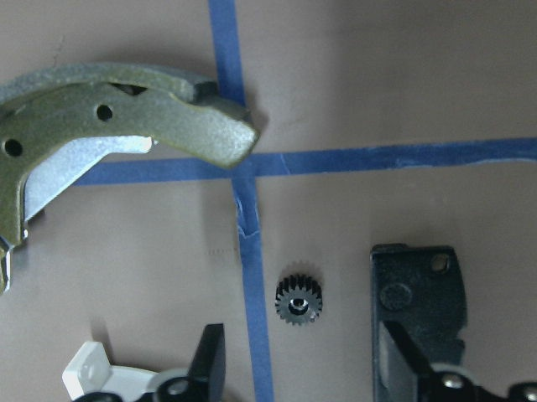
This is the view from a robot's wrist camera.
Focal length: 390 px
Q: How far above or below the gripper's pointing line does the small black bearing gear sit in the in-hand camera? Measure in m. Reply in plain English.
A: For the arm to point straight at the small black bearing gear, its up/down shift in the gripper's own frame is 0.011 m up.
